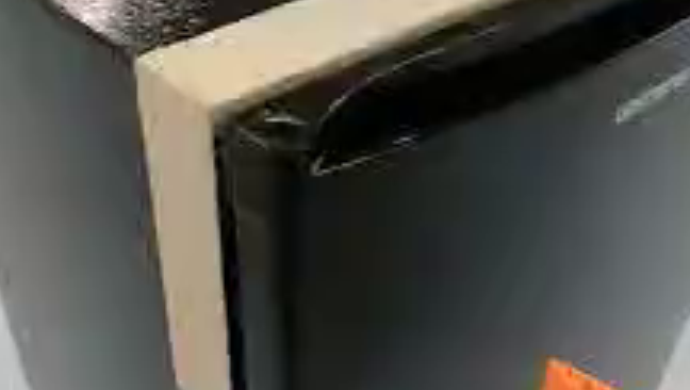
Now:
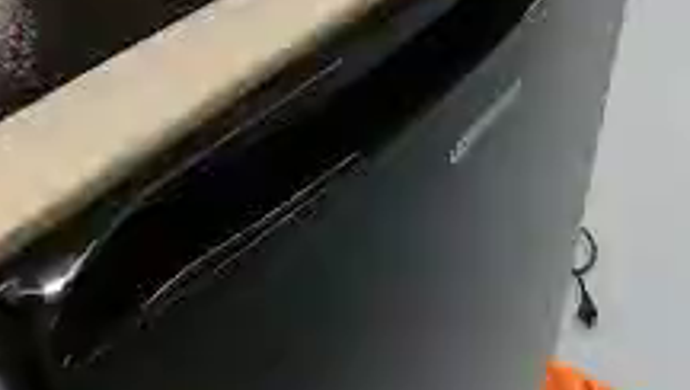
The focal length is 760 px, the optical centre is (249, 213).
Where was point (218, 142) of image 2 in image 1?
[439, 49]
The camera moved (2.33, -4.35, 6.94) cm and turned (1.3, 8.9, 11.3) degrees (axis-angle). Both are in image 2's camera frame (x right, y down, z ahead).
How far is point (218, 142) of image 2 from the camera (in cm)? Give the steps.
Same point in image 1: (439, 49)
Lens distortion: small
With the camera's turn undone = (439, 49) rotated by (-1.3, -8.9, -11.3) degrees = (285, 49)
Shift in y = 49 - 142 = -93 px
Pixels from centre = 49 - 213 = -164 px
Depth = (focal length * move down - pixels from centre * move ahead) / shift = (760 * (-4.35) - (-164) * 6.94) / (-93) = (-3306 - (-1138.16)) / (-93) = -2167.84 / (-93) = 23.3 cm
